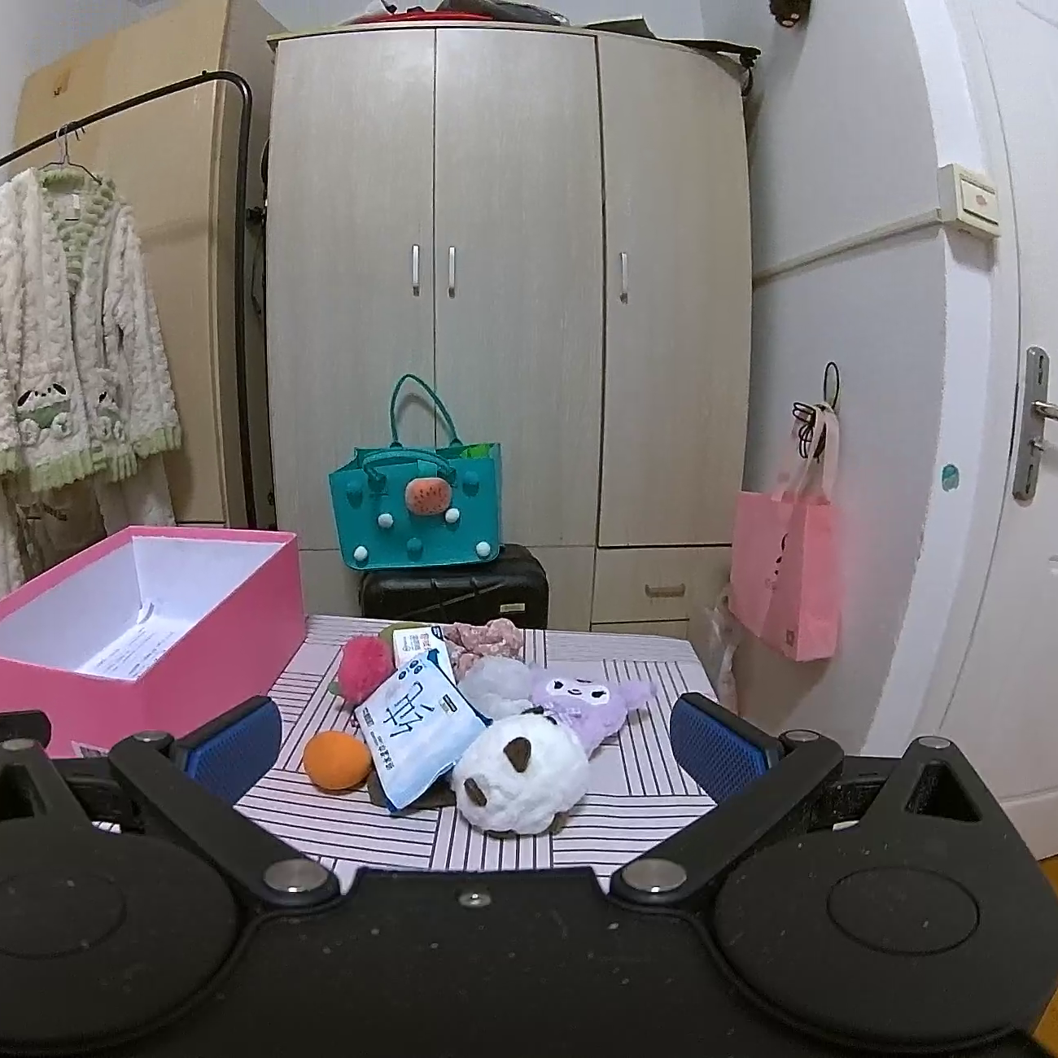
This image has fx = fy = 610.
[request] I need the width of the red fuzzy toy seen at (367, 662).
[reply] It's about 5.6 cm across.
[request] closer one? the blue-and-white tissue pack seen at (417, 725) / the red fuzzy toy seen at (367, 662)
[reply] Going with the blue-and-white tissue pack.
